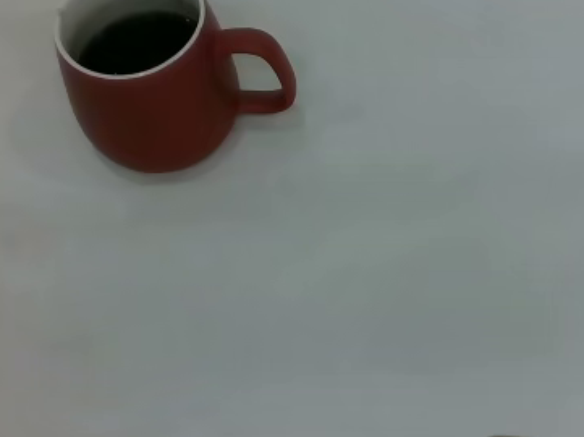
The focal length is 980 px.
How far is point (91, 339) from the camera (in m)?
0.52
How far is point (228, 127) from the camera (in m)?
0.57
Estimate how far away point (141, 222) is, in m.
0.55
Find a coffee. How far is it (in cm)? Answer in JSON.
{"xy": [136, 42], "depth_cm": 58.1}
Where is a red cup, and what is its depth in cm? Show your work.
Position in the image: (160, 118)
Edges: (74, 112), (218, 26)
Span in pixels = sqrt((218 - 74)^2 + (112 - 26)^2) = 168 px
True span: about 9.3 cm
Distance = focal length * true span / span in pixels = 980 * 9.3 / 168 = 54.2 cm
